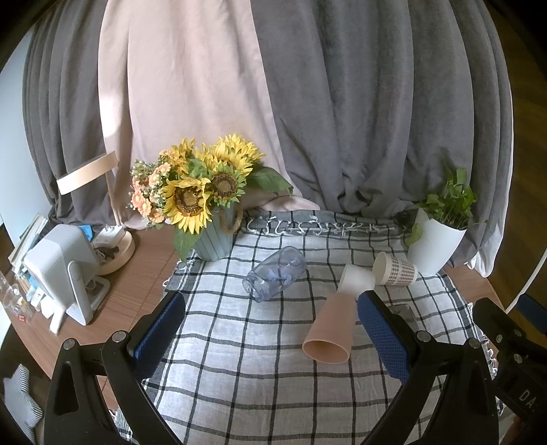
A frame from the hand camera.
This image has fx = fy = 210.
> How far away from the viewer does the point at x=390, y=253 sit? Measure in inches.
Its depth is about 19.7 inches.
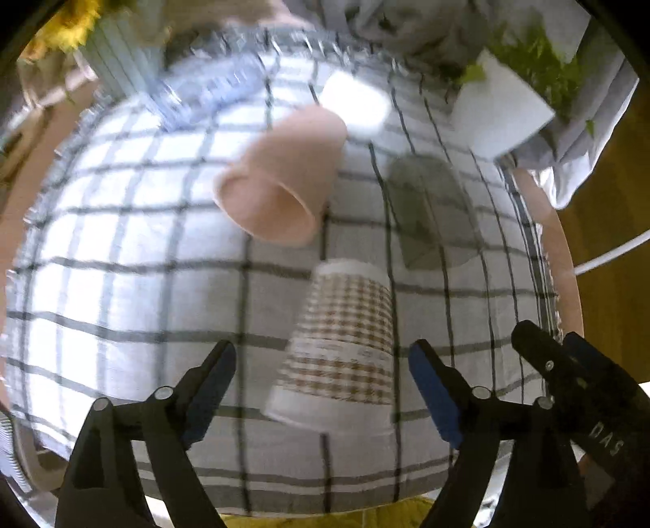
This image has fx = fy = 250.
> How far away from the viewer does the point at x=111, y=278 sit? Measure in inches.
Its depth is about 5.9 inches.
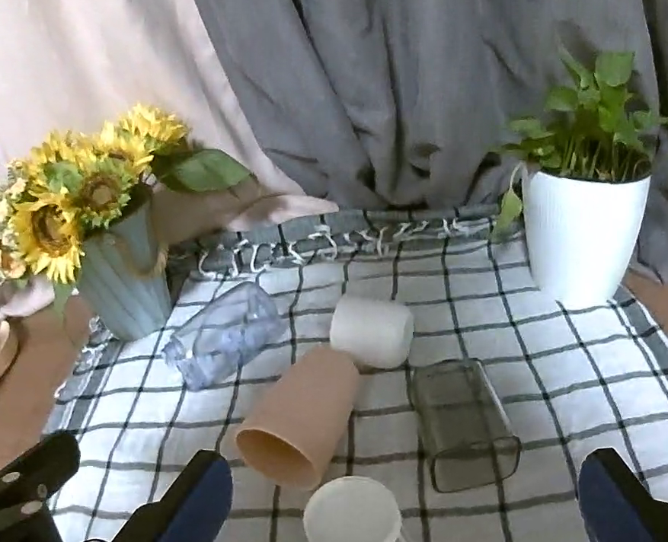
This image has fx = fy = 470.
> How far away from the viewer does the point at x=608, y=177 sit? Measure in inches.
Its depth is about 16.5 inches.
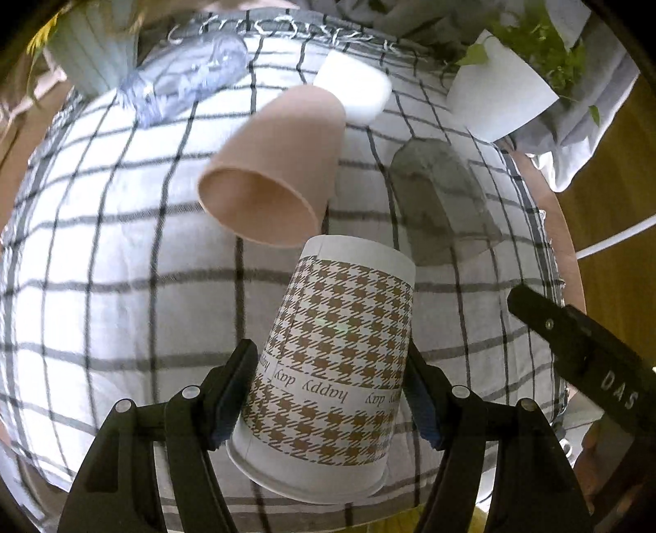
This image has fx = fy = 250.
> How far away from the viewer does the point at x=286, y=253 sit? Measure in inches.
Its depth is about 6.6 inches.
